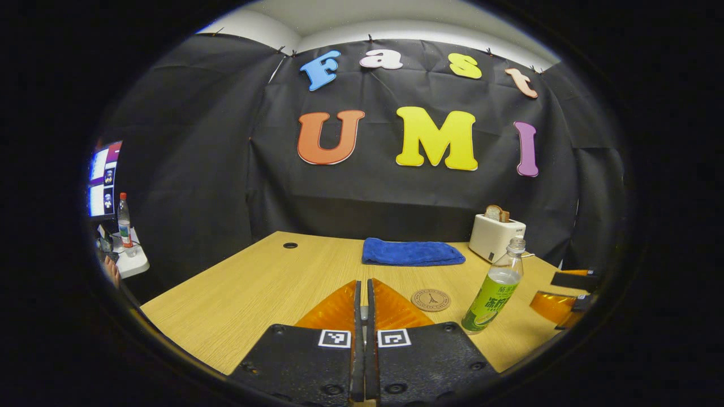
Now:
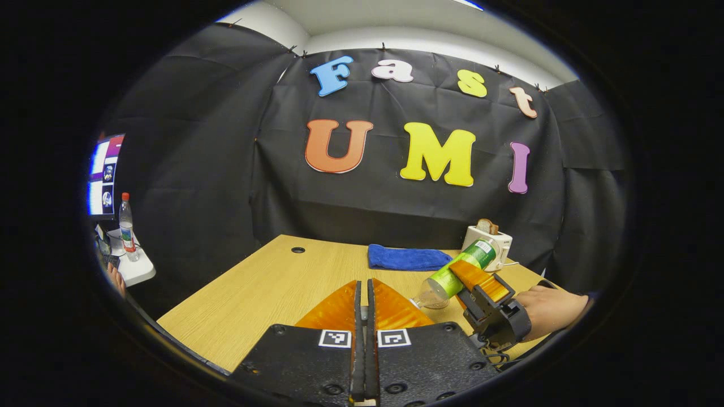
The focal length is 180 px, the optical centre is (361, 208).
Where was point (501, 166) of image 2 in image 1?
[507, 147]
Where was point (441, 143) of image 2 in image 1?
[438, 126]
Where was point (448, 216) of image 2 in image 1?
[452, 204]
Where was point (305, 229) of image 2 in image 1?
[302, 224]
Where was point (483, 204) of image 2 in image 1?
[491, 189]
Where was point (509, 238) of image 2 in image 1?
[522, 226]
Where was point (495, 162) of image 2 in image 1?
[500, 143]
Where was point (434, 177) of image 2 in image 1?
[434, 162]
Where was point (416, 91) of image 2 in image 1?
[406, 77]
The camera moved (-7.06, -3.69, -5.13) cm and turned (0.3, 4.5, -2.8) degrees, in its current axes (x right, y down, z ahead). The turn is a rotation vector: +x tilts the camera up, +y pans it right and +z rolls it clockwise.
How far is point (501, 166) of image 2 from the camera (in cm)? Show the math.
In image 1: (507, 147)
Lens distortion: too large to triangulate
Depth by eye ≈ 63.8 cm
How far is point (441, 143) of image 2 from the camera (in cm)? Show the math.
In image 1: (438, 126)
Lens distortion: too large to triangulate
Depth by eye ≈ 69.0 cm
